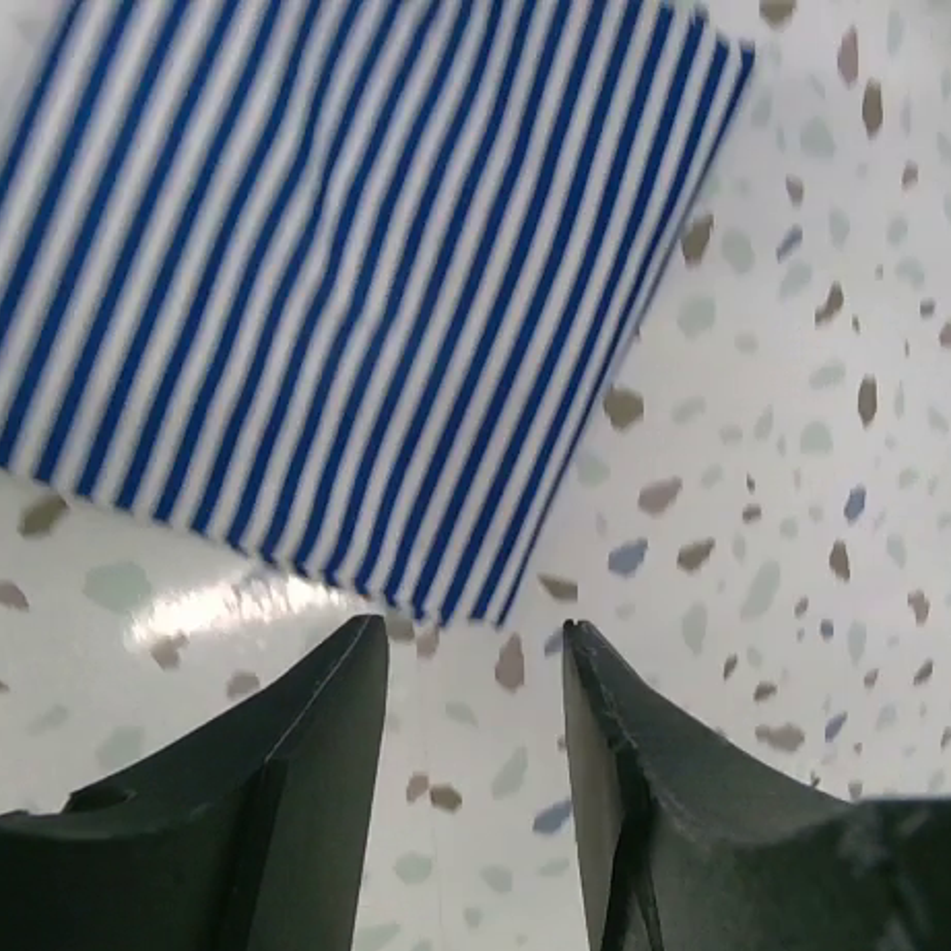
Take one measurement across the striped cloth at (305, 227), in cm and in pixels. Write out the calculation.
Real span: about 19.0 cm
Opposite edges: (5, 124), (627, 338)
Span in pixels = sqrt((627 - 5)^2 + (338 - 124)^2) = 658 px
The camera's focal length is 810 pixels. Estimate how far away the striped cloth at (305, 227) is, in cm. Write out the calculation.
Depth = focal length * real span / span in pixels = 810 * 19.0 / 658 = 23.4 cm
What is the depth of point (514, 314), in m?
0.261
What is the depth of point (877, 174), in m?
0.333
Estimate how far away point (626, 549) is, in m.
0.303
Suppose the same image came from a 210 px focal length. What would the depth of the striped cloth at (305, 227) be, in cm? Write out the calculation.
Depth = focal length * real span / span in pixels = 210 * 19.0 / 658 = 6.1 cm
